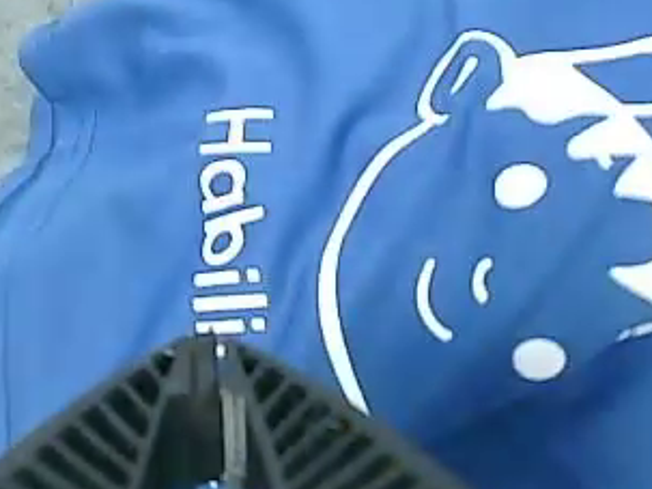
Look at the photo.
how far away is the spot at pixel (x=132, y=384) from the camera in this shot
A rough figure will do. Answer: 12 centimetres
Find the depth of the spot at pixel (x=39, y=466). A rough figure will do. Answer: 10 centimetres
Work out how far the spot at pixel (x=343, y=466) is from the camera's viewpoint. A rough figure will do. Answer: 10 centimetres
